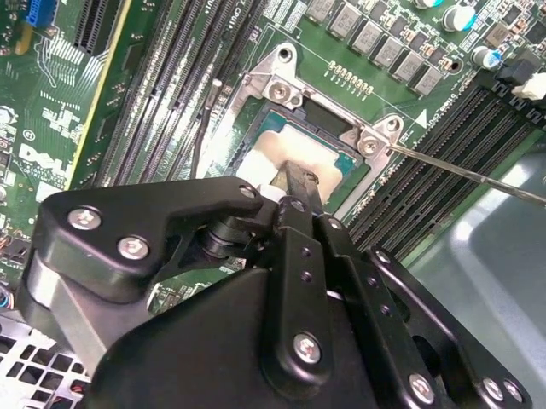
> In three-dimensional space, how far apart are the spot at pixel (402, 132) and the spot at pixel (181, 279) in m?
0.144
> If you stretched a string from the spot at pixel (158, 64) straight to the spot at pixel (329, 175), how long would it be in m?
0.087
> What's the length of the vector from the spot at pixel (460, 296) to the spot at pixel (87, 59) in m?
0.195
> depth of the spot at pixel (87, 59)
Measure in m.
0.137
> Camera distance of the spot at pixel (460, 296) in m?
0.157
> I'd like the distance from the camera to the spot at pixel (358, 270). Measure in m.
0.097
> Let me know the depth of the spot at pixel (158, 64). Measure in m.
0.136
